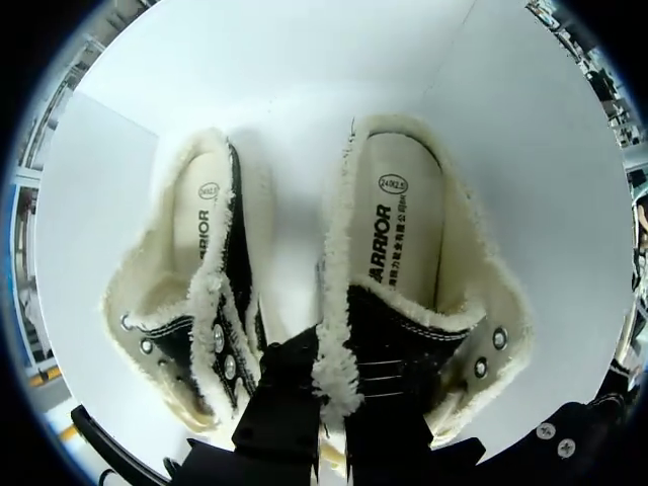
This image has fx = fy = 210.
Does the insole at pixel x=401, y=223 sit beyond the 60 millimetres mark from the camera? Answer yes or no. yes
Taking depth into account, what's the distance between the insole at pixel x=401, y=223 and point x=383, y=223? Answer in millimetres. around 11 millimetres
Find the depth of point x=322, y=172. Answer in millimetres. around 150 millimetres
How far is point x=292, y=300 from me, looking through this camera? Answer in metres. around 0.154 metres
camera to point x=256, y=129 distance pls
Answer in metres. around 0.150 metres
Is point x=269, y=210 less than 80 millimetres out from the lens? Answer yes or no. no
